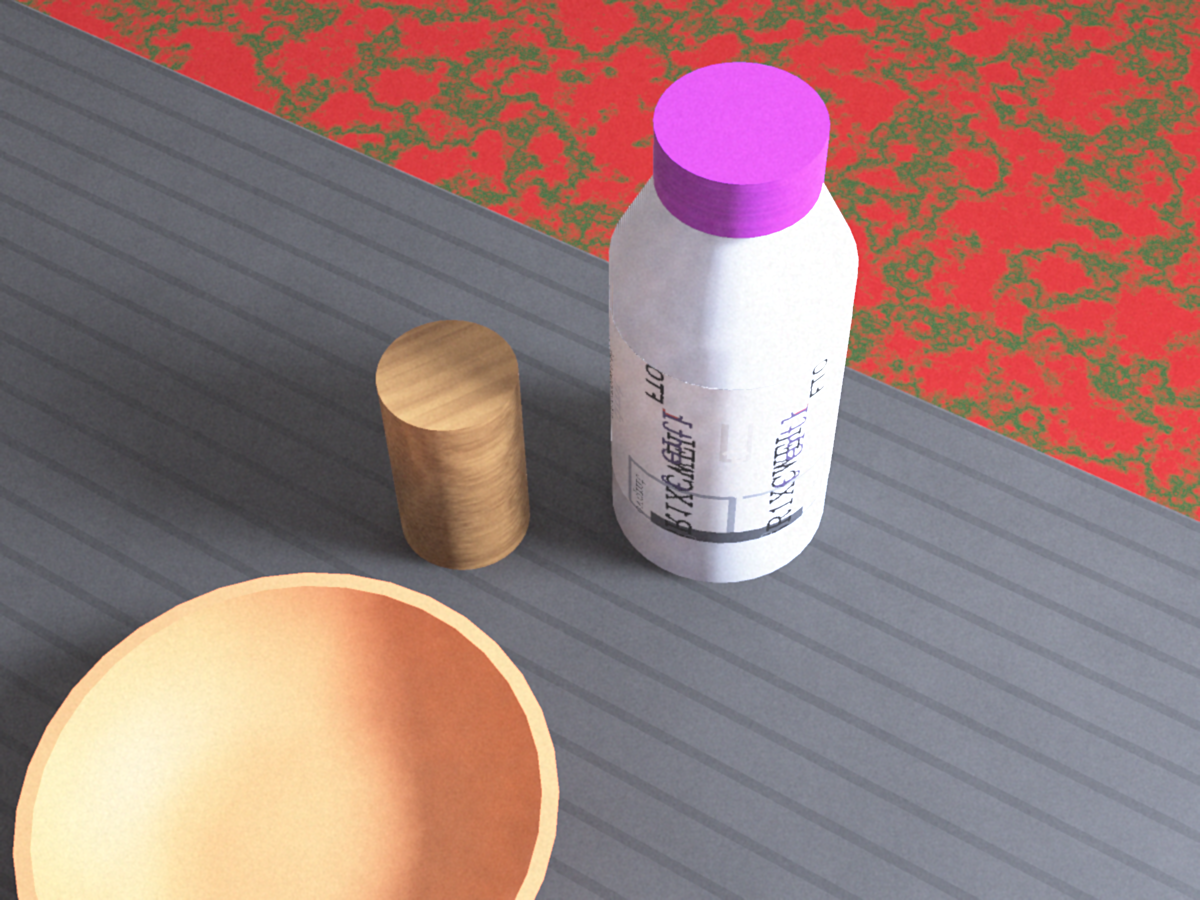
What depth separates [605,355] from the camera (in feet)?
1.386

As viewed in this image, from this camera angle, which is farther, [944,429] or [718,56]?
[718,56]

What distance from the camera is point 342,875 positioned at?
1.123ft

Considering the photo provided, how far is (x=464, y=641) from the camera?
1.143ft

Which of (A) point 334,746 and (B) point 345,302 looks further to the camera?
(B) point 345,302

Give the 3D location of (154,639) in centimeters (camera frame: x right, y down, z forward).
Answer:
(-8.5, 3.6, 34.9)

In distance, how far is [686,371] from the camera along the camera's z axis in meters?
0.331

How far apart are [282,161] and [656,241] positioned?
0.171 m

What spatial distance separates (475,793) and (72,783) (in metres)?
0.075

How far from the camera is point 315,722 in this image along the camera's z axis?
36.1 cm

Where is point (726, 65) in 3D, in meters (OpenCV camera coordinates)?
(0.022, -0.067, 0.319)

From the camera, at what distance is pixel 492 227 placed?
447 mm

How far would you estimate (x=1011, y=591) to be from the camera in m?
0.382

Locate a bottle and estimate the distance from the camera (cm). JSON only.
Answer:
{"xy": [728, 327], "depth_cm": 32.2}

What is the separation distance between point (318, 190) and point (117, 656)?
0.153 m

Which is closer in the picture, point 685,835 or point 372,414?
point 685,835

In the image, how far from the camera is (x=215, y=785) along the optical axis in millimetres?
354

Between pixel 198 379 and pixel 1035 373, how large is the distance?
46.37 inches
